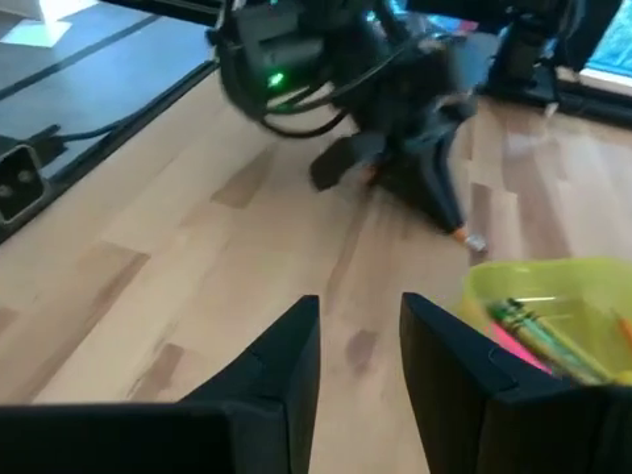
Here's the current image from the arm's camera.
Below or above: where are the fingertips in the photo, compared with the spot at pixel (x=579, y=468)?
In the photo, the fingertips are above the spot at pixel (x=579, y=468).
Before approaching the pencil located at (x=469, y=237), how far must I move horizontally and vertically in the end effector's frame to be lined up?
The sideways and vertical offset from the gripper's axis to the pencil located at (x=469, y=237) is 115 mm right and 67 mm down.
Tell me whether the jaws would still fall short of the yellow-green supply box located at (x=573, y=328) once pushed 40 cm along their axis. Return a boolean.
False
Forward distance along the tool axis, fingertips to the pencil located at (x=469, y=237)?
239 mm or so.
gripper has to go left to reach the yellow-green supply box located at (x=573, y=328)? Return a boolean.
False
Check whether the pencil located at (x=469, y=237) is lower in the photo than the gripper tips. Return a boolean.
False.
